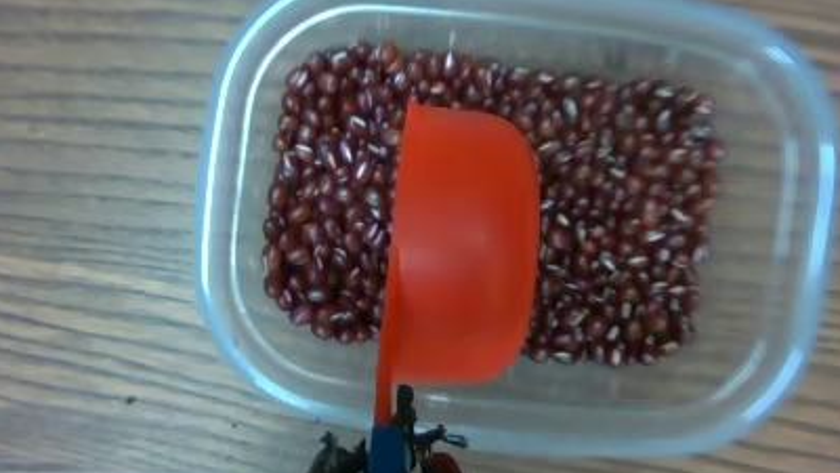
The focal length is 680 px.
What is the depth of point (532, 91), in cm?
20.8
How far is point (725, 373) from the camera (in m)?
0.179
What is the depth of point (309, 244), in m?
0.198
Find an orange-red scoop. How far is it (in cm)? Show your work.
Location: (467, 183)
Edges: (450, 382), (478, 112)
Size in pixels = √((478 - 450)² + (382 - 112)²) = 271 px
Real size ≈ 5.6 cm
Distance = focal length × real size / size in pixels = 680 × 5.6 / 271 = 14.1 cm
